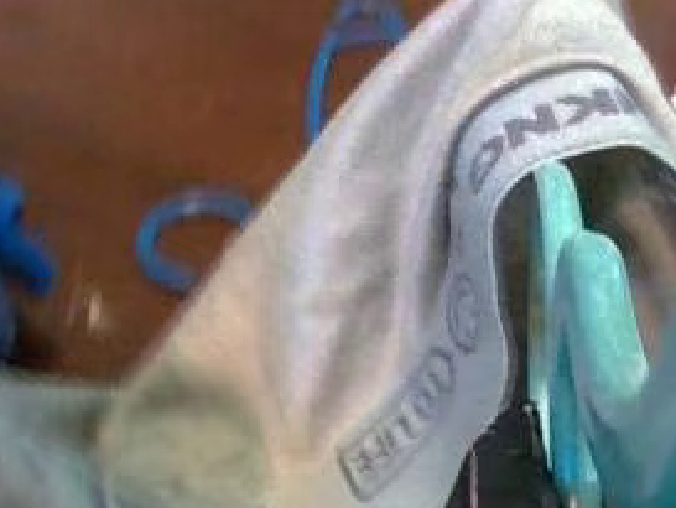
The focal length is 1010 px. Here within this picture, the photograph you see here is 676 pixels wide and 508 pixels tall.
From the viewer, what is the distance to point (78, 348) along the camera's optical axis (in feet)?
1.505

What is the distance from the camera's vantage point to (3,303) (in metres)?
0.403

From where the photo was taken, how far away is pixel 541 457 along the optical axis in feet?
0.277

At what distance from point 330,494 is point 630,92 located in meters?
0.074

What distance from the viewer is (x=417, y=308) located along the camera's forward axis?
0.432 feet

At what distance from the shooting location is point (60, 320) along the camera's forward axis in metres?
0.468

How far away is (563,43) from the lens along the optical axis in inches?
5.10

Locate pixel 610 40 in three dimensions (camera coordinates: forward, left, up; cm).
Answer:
(13.1, -3.6, 2.9)

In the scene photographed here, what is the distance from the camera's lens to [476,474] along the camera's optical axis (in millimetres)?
83

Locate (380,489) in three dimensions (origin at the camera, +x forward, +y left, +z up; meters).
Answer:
(0.143, -0.006, -0.034)

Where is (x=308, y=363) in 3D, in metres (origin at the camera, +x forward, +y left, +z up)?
(0.156, 0.004, -0.017)

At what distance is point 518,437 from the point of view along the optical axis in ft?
0.284

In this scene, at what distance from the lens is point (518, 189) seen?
11.2 centimetres
